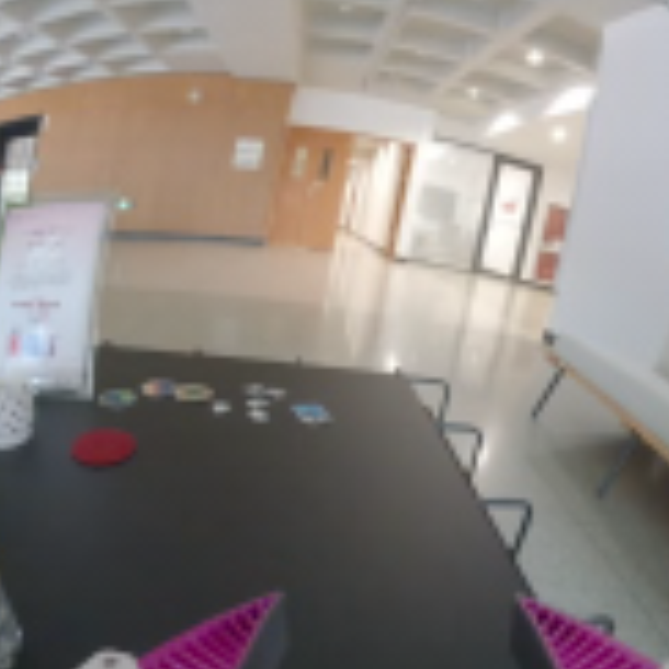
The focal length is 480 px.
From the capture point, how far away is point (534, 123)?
595.7cm

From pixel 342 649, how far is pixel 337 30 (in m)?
6.039

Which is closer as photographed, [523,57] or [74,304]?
[74,304]

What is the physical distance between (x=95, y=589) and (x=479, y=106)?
7685 millimetres

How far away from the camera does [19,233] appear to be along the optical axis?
67.4 centimetres

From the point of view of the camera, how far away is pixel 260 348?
2696mm

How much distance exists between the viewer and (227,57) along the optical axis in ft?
18.664

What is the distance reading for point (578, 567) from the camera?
96.7 centimetres

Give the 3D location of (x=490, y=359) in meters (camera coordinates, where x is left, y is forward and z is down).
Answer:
(-0.998, 2.974, 0.140)

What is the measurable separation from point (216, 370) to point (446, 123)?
7002 millimetres

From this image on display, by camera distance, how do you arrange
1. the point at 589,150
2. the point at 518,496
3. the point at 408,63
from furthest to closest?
the point at 408,63
the point at 589,150
the point at 518,496

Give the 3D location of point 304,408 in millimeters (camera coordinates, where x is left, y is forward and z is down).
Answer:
(50, 768, 117)

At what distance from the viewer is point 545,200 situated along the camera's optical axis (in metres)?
6.350

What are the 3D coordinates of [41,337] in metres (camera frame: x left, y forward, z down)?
(0.482, 0.677, -0.019)

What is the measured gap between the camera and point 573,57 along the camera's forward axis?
4006 millimetres

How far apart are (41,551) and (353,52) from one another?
22.607ft

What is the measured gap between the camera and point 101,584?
334 mm

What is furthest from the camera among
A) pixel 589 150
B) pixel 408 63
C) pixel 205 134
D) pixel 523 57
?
pixel 205 134

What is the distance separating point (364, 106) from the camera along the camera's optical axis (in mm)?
6719

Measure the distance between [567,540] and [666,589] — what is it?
1.039 ft

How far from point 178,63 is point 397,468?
737.2 centimetres

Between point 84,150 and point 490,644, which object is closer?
point 490,644

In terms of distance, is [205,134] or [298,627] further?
[205,134]
